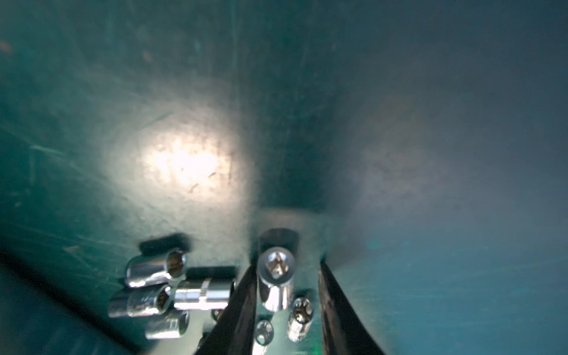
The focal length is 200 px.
gap between jaw tips and the shiny metal socket @ (277,261)? Measure in centimeters. Roughly is fine.

2 centimetres

Compute the x-y correction (tool frame, no approach) needed to point the gripper at the chrome socket @ (160,269). Measure in centimeters. Roughly is fine.

5 centimetres to the left, then 2 centimetres up

What's the distance from my viewpoint to the chrome socket @ (160,269)? Measure in centimeters. Roughly is fine.

8 centimetres

